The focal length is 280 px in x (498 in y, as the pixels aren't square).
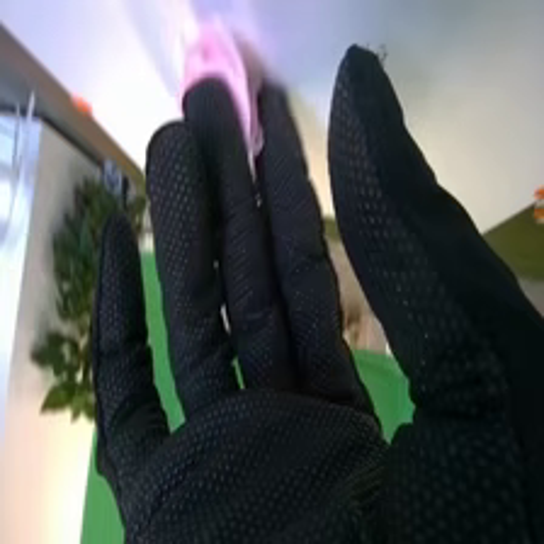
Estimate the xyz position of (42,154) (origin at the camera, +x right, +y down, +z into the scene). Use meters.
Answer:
(-1.993, -0.560, 2.338)

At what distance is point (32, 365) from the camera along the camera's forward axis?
2244 mm

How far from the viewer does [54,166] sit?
2440 millimetres

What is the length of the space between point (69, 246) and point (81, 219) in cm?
17.7

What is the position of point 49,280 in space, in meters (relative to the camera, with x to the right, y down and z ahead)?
(-1.978, 0.052, 2.395)

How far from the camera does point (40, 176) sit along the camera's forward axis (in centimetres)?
231.6

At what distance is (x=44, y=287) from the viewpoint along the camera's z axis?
2.353 m

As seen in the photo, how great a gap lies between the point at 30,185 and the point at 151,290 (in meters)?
2.266

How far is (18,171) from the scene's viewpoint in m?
2.255

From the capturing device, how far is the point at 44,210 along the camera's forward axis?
7.739ft

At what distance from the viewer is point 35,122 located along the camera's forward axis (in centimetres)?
229.6

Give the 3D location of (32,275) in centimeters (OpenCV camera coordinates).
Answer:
(-201.2, 2.6, 226.5)

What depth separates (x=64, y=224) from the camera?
2.531m

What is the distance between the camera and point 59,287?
2476 mm
